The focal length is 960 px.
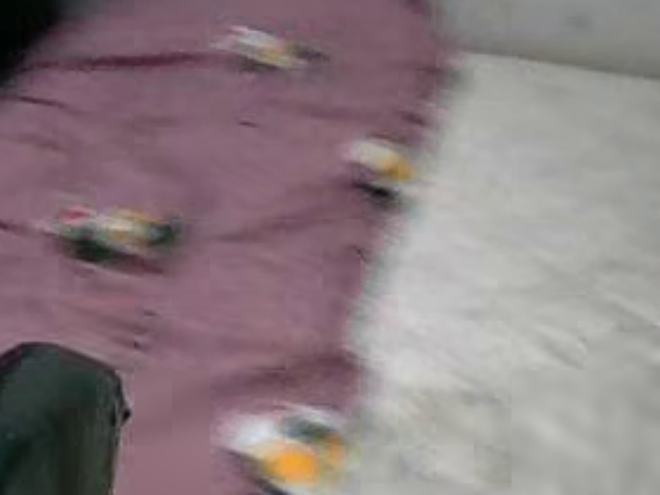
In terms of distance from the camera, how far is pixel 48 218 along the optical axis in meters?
0.861

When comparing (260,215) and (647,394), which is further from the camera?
(260,215)

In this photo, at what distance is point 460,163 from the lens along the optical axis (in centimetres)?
110.5

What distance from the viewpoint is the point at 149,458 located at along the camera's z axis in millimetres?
604

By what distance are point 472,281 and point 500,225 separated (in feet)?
0.407

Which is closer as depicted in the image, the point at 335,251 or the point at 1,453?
the point at 1,453

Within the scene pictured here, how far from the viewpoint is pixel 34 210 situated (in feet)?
2.873

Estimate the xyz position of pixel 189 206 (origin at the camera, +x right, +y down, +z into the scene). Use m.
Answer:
(-0.129, -0.037, 0.898)

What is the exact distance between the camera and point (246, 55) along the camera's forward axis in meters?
1.230

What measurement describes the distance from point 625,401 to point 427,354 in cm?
15.9

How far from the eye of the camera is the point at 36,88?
111.3cm

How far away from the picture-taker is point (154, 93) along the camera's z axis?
3.669ft

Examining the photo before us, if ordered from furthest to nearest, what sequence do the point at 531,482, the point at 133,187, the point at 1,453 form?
the point at 133,187
the point at 531,482
the point at 1,453

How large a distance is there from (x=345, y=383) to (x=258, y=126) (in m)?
0.420

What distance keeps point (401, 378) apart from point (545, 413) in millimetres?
113

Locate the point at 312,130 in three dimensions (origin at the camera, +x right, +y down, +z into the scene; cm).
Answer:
(-1.9, -12.4, 104.4)

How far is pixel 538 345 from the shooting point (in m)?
0.797

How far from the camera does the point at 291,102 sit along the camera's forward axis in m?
1.119

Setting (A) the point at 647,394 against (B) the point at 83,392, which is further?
(A) the point at 647,394

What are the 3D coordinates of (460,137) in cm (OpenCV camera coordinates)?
(15.8, -13.2, 117.5)

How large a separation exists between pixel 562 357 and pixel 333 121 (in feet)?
1.359

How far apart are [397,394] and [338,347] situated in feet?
0.188

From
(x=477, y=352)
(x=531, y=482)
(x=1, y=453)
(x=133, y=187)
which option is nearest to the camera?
(x=1, y=453)
